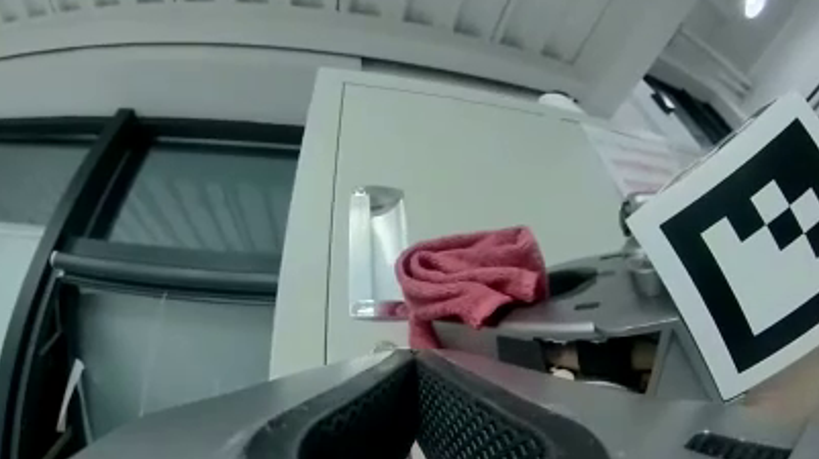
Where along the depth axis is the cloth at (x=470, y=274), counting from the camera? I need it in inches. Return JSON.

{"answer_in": 5.6}

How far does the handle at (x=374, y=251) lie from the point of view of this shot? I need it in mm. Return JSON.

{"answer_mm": 213}

